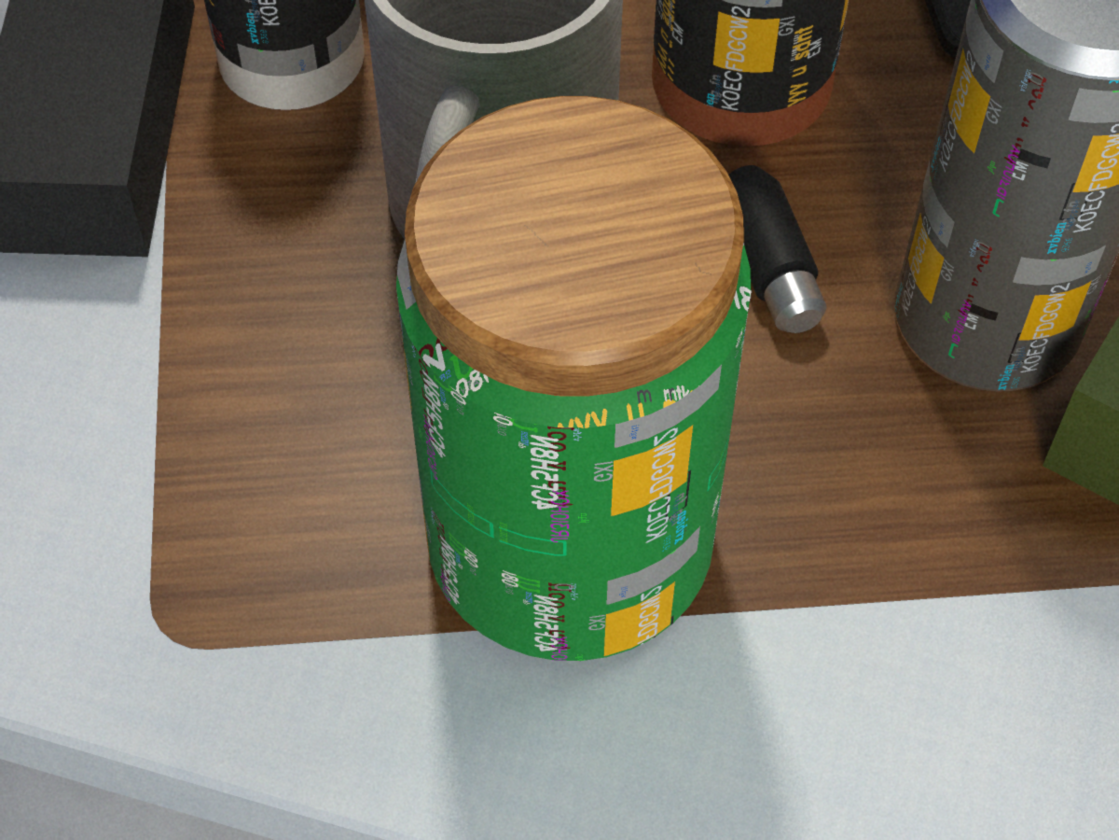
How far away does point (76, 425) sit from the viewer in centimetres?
52.1

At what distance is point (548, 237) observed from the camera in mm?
384

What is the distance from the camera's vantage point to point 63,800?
1315 mm

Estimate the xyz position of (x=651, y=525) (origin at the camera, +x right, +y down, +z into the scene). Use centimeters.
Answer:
(2.1, 2.4, 42.7)

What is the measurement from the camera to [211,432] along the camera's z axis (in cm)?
52.0

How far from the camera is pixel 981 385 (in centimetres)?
52.1

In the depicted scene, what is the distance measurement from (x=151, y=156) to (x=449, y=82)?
116mm

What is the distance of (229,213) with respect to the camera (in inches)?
22.03

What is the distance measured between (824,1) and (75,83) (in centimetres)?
21.2

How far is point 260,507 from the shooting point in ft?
1.665

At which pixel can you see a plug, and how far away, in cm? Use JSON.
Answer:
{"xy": [778, 252], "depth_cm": 52.9}

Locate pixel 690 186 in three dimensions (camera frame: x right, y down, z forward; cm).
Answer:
(2.7, -4.8, 39.1)

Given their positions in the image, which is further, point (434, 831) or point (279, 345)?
point (279, 345)

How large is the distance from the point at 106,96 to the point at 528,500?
20.8 cm

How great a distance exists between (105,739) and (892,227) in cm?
26.3

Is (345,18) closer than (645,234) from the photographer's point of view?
No

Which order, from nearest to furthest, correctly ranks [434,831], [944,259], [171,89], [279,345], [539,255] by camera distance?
1. [539,255]
2. [434,831]
3. [944,259]
4. [279,345]
5. [171,89]

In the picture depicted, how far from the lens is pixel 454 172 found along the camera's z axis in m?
0.392
